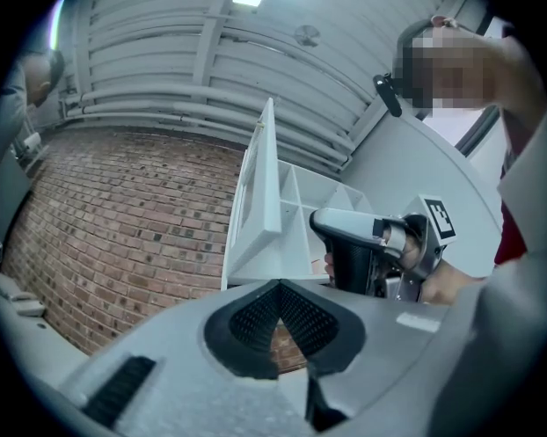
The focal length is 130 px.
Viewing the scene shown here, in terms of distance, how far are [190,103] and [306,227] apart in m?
1.452

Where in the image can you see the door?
[263,196]

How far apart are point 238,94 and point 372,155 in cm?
152.0

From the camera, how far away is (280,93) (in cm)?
109.8

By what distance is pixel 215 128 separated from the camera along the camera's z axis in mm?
1129

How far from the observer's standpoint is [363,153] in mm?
1354

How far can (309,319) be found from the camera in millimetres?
72

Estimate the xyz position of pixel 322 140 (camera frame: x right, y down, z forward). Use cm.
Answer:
(63.0, -101.1, 150.4)

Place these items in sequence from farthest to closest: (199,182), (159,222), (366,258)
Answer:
(199,182), (159,222), (366,258)

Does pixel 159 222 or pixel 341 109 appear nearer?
pixel 159 222

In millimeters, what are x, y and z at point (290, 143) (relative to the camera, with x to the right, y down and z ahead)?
(180, -787, 1274)

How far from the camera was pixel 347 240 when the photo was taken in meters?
0.131

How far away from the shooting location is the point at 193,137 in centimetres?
106.5

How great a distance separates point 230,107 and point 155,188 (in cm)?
102.7

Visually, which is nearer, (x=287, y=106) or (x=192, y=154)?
(x=192, y=154)

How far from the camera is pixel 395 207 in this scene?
943 millimetres

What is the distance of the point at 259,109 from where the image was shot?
95.2cm

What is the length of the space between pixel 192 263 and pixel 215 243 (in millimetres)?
162
